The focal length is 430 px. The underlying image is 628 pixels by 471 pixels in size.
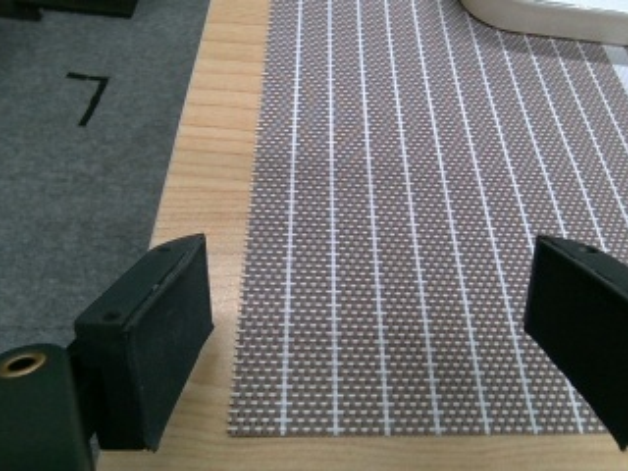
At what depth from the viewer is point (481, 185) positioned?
14.3cm

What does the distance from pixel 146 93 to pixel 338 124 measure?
101.7 cm

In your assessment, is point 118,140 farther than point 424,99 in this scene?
Yes

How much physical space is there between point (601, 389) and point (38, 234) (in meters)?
0.950

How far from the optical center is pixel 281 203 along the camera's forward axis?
13.4cm

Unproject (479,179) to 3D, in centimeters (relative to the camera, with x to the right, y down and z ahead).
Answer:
(5.7, -1.9, 14.4)

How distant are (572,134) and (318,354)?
129 mm

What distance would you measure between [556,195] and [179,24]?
1.248 metres

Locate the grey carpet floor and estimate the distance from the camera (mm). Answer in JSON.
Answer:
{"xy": [12, 197], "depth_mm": 866}

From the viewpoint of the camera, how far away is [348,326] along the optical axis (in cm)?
11.6

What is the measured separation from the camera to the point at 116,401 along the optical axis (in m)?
0.066

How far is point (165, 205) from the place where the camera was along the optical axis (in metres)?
0.131

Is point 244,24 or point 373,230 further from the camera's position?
point 244,24

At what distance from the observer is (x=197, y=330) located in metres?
0.086

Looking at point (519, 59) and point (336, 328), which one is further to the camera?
point (519, 59)

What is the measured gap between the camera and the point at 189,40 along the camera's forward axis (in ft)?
3.732

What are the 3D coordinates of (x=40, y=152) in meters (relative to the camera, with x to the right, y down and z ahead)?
(-0.581, -0.177, 0.925)

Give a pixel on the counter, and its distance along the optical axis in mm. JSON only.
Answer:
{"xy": [201, 156], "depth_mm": 141}

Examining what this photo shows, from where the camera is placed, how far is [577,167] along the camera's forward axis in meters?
0.150
